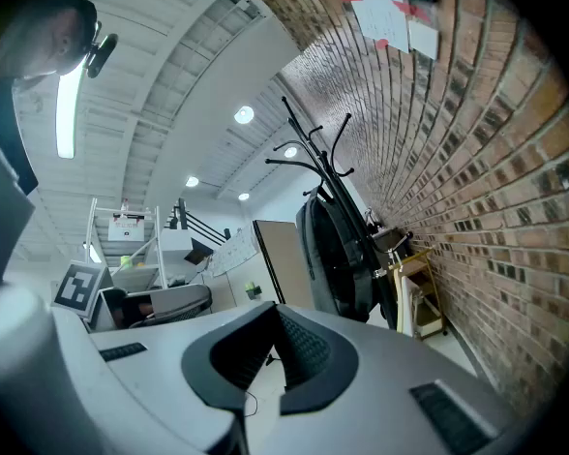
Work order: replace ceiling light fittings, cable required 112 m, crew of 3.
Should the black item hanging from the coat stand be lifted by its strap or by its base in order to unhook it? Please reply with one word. Strap
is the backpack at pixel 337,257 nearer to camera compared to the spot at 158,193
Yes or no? yes
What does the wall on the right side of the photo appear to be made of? The wall appears to be made of brick.
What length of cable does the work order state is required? 112 m of cable
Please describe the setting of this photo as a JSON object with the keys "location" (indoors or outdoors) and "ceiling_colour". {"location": "indoors", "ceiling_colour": "white"}
